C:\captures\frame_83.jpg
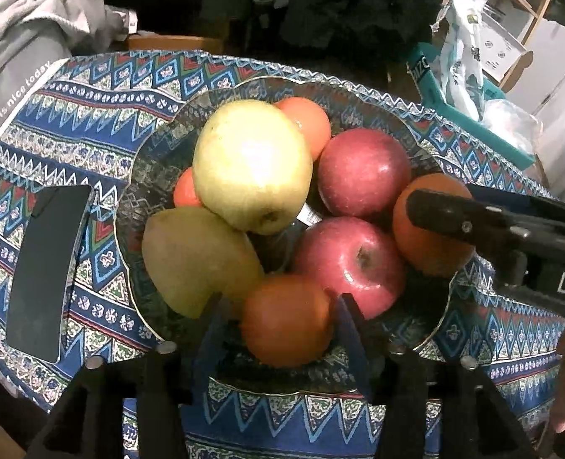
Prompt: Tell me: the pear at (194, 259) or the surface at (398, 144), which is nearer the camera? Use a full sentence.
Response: In the comparison between the pear at (194, 259) and the surface at (398, 144), the closer to the camera is the pear at (194, 259).

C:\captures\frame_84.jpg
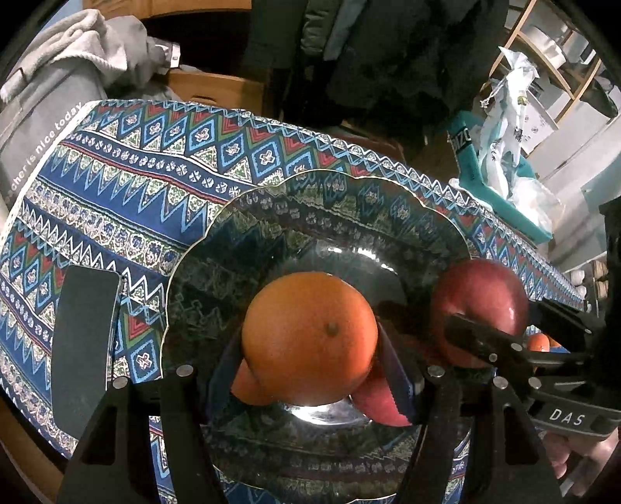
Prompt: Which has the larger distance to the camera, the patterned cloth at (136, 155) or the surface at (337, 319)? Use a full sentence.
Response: Depth comparison of the patterned cloth at (136, 155) and the surface at (337, 319): the farther is the patterned cloth at (136, 155).

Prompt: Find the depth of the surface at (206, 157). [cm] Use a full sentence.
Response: Relative to the camera, the surface at (206, 157) sits at a depth of 19.4 cm.

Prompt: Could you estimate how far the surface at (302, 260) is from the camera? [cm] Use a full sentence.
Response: The estimated depth of the surface at (302, 260) from the camera is 20.1 cm.

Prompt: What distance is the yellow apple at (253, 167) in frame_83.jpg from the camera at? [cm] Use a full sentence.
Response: The z-distance from the camera to the yellow apple at (253, 167) in frame_83.jpg is 11.7 cm.

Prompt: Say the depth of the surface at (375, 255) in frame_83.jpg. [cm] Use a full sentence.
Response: The surface at (375, 255) in frame_83.jpg lies at roughly 13.8 cm from the camera.

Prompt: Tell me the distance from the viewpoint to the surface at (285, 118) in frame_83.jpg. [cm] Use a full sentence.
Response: The image puts the surface at (285, 118) in frame_83.jpg at a depth of 13.3 cm.

